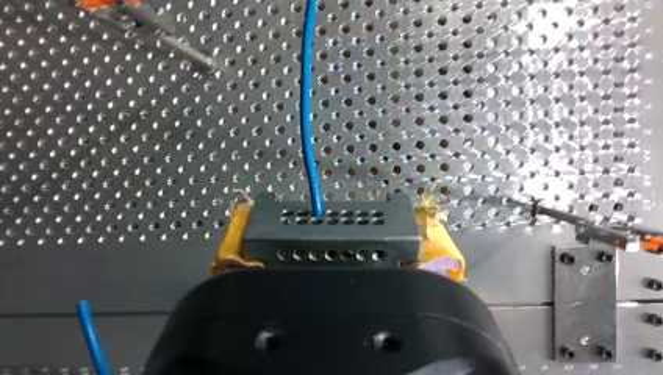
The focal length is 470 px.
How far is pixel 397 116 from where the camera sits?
0.398 meters

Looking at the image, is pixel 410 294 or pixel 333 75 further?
pixel 333 75

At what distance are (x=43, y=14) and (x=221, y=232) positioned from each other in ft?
0.821

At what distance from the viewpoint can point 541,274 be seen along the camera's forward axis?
1.308 feet

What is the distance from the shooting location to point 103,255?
432 mm

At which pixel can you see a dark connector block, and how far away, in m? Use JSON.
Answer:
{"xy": [329, 238], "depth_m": 0.111}

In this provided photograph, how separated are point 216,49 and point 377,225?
339 millimetres

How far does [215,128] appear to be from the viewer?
413 millimetres

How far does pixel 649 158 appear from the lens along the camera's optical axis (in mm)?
383

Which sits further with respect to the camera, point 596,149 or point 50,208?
point 50,208

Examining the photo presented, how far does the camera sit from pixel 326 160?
0.406m

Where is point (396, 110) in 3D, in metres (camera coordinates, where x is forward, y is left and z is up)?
(0.397, -0.056, 0.071)

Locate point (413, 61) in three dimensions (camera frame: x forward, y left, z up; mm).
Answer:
(393, -70, 110)

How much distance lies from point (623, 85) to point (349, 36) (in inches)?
8.91

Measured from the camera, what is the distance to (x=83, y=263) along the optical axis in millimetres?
435

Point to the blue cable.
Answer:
(308,100)

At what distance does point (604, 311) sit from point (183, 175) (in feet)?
1.239

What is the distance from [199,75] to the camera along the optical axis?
0.411 m

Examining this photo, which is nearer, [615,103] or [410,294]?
[410,294]
